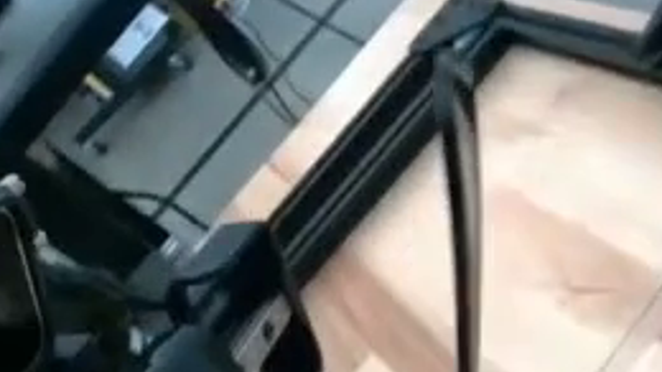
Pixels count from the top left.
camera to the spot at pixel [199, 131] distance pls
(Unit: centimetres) 309.6
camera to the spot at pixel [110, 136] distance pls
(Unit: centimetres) 375.4
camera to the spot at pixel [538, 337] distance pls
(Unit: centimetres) 43.1
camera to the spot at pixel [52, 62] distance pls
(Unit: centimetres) 97.4
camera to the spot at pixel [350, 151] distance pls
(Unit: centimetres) 63.7
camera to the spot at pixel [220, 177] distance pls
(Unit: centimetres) 273.9
